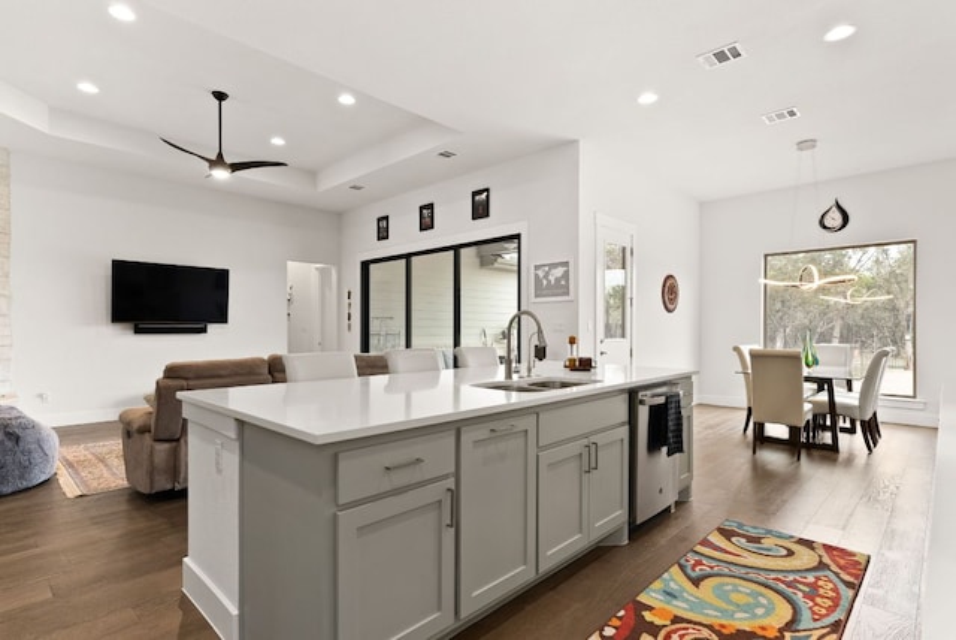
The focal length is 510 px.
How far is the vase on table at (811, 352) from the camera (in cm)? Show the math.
Endpoints: (804, 335), (814, 367)
Physical size ≈ 35.6 cm
Size in the image = sqrt((814 - 804)^2 + (367 - 335)^2) = 34 px
Depth = focal length * physical size / size in the image = 510 * 35.6 / 34 = 534.0 cm
